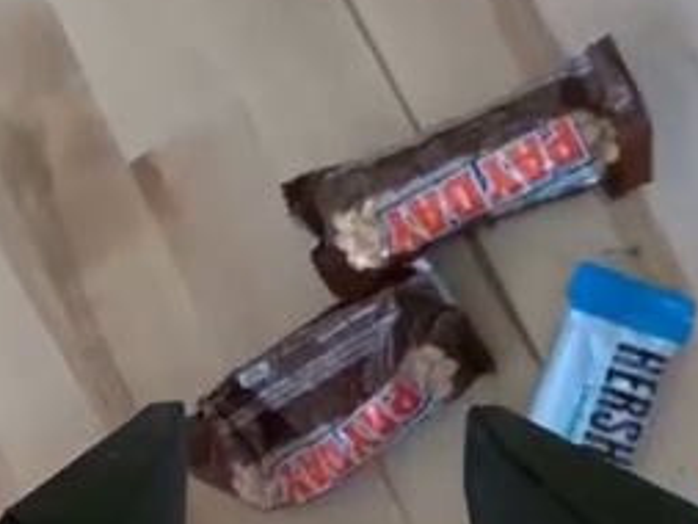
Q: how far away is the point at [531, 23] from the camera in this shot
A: 25.8 cm.
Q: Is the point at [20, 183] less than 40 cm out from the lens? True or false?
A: True.
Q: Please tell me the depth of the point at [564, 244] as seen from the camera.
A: Somewhere near 25.6 cm.
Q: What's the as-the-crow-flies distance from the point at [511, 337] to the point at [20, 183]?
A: They're about 16.9 cm apart.
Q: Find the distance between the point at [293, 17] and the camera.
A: I'd say 27.3 cm.
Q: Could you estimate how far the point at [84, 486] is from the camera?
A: Roughly 7.8 cm from the viewpoint.
